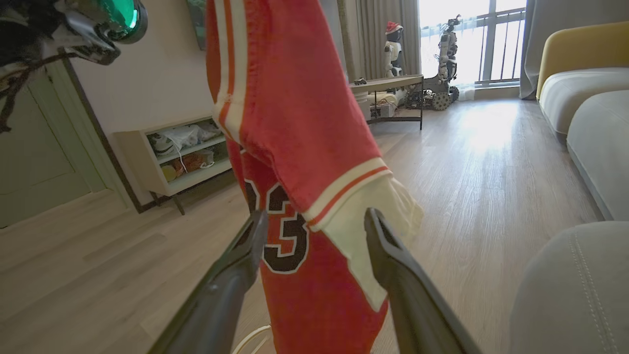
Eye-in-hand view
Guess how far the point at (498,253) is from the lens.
0.75 m

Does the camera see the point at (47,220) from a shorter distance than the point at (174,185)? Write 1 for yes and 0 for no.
0

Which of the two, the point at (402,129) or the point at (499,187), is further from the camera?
the point at (402,129)

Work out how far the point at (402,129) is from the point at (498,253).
1.74 m

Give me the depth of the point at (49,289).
0.95 m

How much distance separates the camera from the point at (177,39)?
1.66 m

